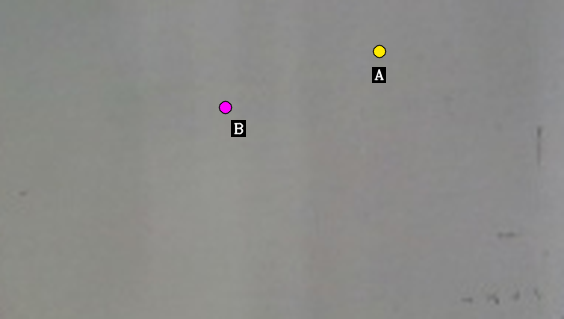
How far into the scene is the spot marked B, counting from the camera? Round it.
27 centimeters
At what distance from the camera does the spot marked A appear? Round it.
27 centimeters
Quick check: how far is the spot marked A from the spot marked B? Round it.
7 centimeters
